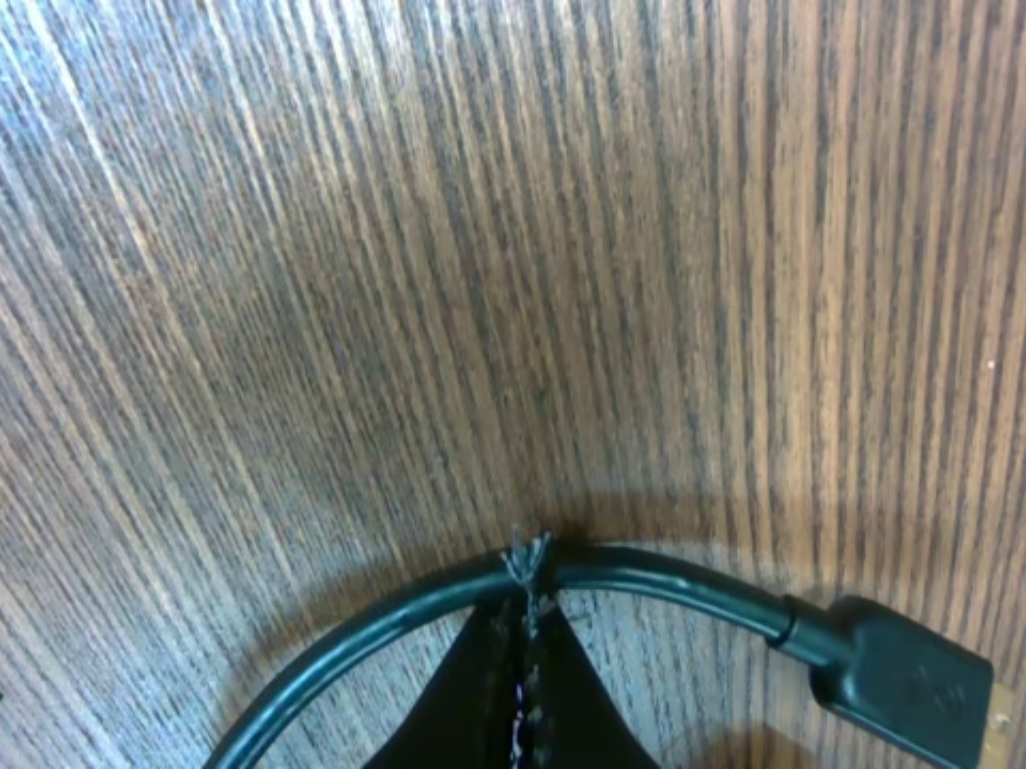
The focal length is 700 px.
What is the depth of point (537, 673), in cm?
7.0
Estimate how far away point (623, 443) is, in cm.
8.6
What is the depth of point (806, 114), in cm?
7.2
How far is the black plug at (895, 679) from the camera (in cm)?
9.7
